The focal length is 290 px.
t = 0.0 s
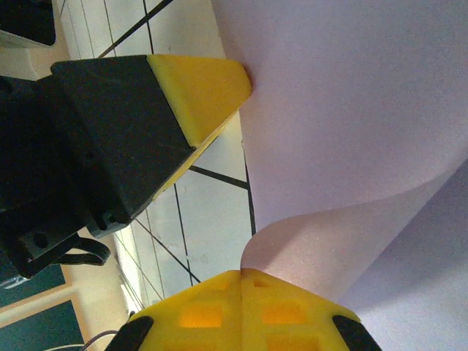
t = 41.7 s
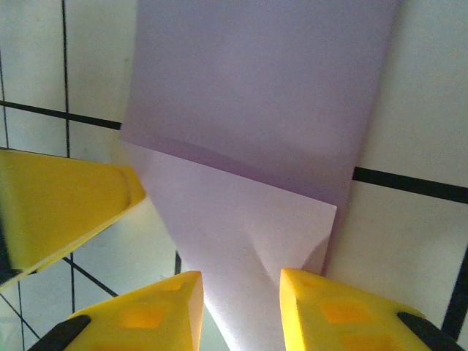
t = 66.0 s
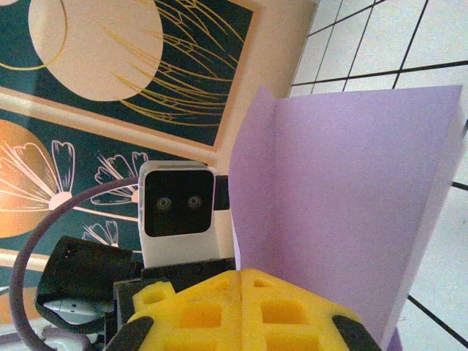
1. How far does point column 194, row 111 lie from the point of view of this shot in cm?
64.6 centimetres
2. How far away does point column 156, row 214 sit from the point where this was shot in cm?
16.5 centimetres
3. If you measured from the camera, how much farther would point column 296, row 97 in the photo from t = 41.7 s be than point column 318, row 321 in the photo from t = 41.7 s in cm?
3.0 centimetres
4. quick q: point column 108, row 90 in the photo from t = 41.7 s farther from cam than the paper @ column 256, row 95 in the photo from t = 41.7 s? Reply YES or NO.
YES
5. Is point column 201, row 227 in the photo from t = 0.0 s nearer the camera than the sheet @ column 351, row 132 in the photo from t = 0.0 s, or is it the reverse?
The sheet @ column 351, row 132 in the photo from t = 0.0 s
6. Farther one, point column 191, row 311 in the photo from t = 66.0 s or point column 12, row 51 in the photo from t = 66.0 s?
Point column 12, row 51 in the photo from t = 66.0 s
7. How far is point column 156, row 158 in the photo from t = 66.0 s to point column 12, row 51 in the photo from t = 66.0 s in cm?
34.9 centimetres
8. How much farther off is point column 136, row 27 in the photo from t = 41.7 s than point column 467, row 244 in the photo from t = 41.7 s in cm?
5.8 centimetres
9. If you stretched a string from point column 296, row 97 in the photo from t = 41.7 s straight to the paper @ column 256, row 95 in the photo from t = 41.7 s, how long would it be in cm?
1.5 centimetres
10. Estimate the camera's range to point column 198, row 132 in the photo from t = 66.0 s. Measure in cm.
65.6 centimetres
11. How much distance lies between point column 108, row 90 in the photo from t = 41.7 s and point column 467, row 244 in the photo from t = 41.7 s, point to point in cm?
15.7 centimetres
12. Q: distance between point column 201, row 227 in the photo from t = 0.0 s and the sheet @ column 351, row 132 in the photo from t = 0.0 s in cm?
14.2 centimetres
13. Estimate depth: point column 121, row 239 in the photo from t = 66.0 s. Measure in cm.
68.2 centimetres
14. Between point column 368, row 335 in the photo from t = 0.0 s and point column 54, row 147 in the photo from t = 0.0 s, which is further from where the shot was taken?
Point column 54, row 147 in the photo from t = 0.0 s
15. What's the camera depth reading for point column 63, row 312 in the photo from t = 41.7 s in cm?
21.8 centimetres
